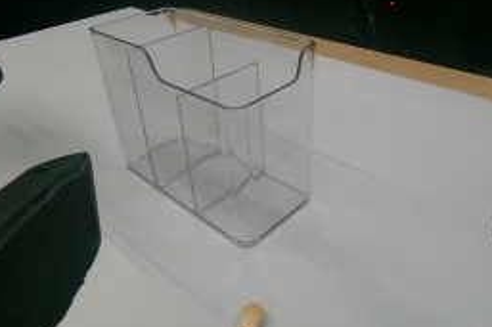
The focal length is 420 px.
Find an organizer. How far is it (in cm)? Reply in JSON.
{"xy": [184, 62], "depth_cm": 25.7}
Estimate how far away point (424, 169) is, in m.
0.286
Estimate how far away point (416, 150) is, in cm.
30.6
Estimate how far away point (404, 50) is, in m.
1.973
